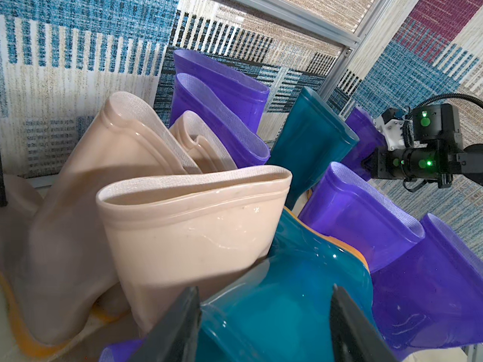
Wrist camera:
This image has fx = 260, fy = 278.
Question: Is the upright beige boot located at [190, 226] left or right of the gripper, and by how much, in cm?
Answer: 6.0 centimeters to the left

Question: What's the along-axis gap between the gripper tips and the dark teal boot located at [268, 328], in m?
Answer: 0.045 meters

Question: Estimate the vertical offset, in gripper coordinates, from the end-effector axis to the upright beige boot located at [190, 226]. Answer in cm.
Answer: 5.0 centimeters down

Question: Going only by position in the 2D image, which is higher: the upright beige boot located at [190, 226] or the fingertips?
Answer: The upright beige boot located at [190, 226]

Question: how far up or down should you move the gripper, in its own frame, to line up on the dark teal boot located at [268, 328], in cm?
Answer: 9.3 centimeters down

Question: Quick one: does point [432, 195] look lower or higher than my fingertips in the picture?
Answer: Higher

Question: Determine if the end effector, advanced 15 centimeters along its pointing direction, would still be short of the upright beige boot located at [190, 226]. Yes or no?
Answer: No

